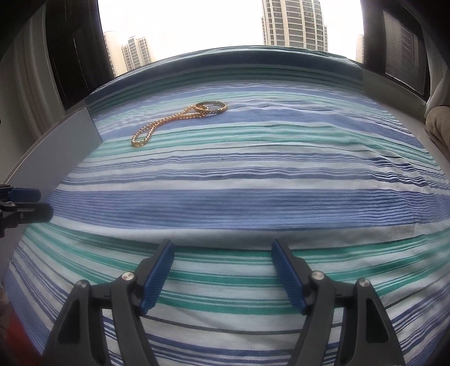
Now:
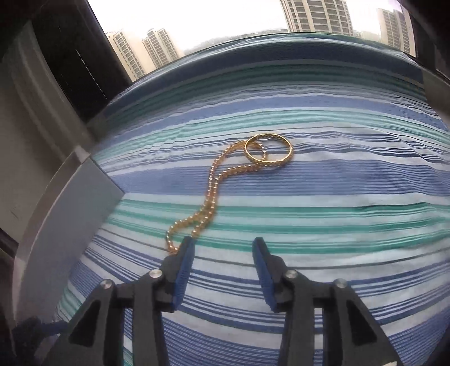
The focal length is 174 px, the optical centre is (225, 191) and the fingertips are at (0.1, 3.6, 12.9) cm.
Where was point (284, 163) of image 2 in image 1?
[220, 112]
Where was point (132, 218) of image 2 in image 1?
[108, 150]
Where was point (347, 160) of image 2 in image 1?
[264, 109]
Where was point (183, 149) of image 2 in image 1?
[152, 114]
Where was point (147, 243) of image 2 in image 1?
[119, 157]
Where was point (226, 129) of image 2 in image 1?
[185, 103]
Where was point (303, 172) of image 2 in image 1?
[231, 115]
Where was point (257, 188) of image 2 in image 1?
[199, 122]
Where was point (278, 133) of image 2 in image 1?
[219, 102]
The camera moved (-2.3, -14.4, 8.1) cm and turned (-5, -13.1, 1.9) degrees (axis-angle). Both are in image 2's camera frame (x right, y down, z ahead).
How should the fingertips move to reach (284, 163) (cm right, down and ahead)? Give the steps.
Same point in image 1: (220, 112)
Lens distortion: too large to triangulate
Depth ≈ 20.9 cm
Right of the camera ≈ 7.6 cm
Down from the camera ≈ -3.6 cm
Offset = (right, down, depth) − fingertips = (7.6, -3.6, 20.9) − (0.1, 3.6, 12.9) = (7.5, -7.2, 8.0) cm
If I closed now, would that point be between the fingertips? no
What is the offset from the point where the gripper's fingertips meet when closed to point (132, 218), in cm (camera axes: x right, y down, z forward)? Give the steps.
Same point in image 1: (108, 150)
Lens distortion: too large to triangulate
Depth ≈ 24.2 cm
Right of the camera ≈ -14.6 cm
Down from the camera ≈ 4.2 cm
Offset = (right, down, depth) − fingertips = (-14.6, 4.2, 24.2) − (0.1, 3.6, 12.9) = (-14.7, 0.6, 11.3) cm
If I closed now, would that point be between the fingertips? no
